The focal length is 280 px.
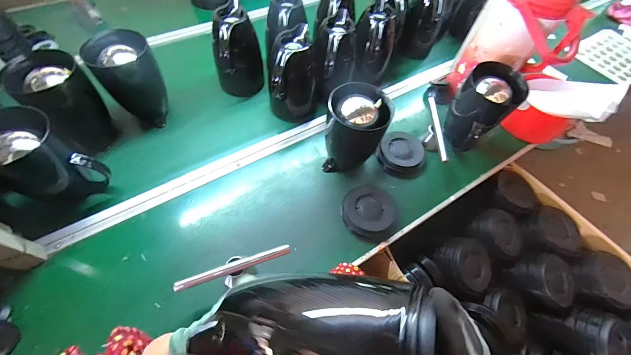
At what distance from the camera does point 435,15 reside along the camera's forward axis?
823 millimetres

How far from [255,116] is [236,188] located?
238 millimetres

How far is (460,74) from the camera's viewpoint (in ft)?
2.68

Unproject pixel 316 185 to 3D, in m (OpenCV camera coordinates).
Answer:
(0.002, 0.020, 0.670)

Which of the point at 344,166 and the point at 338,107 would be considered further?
the point at 344,166

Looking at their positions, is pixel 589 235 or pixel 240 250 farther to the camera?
pixel 589 235

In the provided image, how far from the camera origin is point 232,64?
0.75 metres

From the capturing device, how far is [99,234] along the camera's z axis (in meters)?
0.57

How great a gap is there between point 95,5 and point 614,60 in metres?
1.87

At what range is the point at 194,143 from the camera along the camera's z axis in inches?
28.36

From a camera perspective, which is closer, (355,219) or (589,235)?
(355,219)

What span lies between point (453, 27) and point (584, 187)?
1.40m

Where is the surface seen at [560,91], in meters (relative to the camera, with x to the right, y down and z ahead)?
(0.683, -0.239, 0.783)

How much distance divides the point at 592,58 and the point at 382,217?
3.843 ft

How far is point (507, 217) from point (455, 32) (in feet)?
2.45

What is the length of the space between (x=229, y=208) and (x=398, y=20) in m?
0.70

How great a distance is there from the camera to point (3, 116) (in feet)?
1.60

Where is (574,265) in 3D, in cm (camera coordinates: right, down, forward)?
(62.1, 21.1, 67.3)

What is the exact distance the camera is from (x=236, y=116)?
78.0 cm

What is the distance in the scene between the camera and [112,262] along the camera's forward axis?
542 millimetres

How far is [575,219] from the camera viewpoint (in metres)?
0.73
